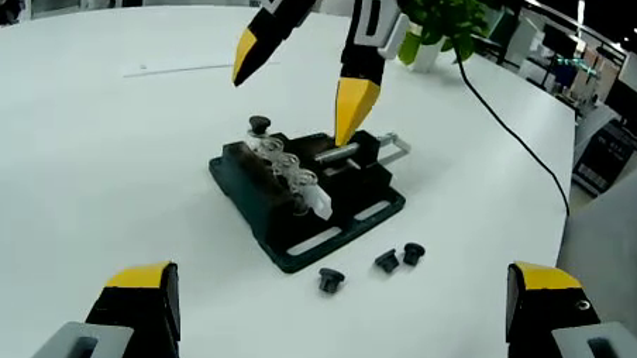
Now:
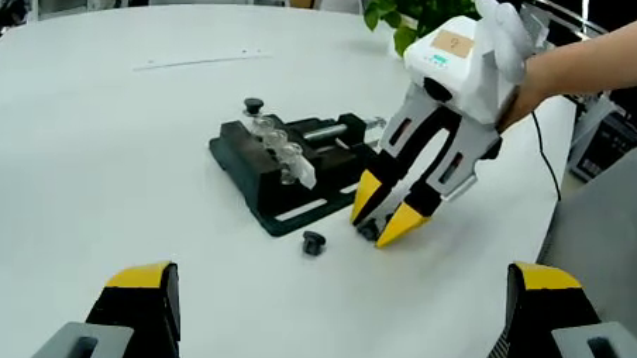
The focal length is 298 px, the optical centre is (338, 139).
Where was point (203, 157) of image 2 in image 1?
[203, 179]
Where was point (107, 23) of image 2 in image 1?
[101, 23]
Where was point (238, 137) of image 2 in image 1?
[243, 160]
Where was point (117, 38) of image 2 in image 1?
[110, 41]
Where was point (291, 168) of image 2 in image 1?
[304, 198]
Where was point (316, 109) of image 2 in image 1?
[321, 122]
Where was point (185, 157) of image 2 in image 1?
[183, 177]
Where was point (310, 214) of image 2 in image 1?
[325, 246]
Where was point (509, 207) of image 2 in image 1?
[521, 226]
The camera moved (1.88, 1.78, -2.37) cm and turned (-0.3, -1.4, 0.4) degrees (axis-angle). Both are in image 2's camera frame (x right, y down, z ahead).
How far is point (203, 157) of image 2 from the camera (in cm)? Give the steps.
Same point in image 1: (203, 179)
Lens distortion: too large to triangulate
Depth by eye ≈ 28.0 cm
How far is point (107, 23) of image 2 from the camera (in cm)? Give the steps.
Same point in image 1: (101, 23)
Lens distortion: too large to triangulate
Depth by eye ≈ 60.3 cm
